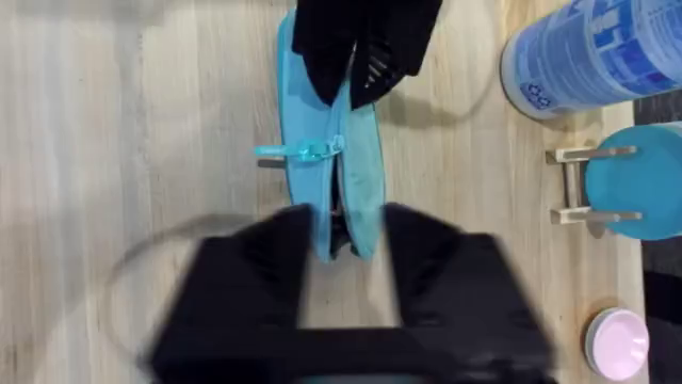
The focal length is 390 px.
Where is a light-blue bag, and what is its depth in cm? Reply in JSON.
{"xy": [327, 133], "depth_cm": 30.0}
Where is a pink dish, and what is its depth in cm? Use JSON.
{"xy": [616, 337], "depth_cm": 44.1}
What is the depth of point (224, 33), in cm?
36.0
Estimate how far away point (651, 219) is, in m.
0.379
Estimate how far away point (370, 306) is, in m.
0.388
